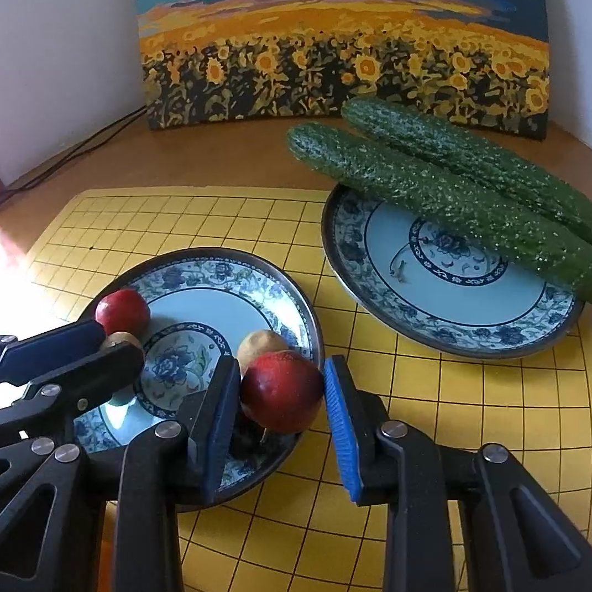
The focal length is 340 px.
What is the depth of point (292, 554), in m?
0.11
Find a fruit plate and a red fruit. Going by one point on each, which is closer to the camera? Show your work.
Fruit plate: pixel (453, 297), depth ≈ 16.9 cm
Red fruit: pixel (281, 389), depth ≈ 11.4 cm
Comparison: 11.4 < 16.9
Closer to the camera: red fruit
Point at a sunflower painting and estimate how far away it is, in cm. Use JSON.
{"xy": [269, 10], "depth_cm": 28.7}
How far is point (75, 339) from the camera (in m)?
0.13
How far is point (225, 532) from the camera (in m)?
0.12
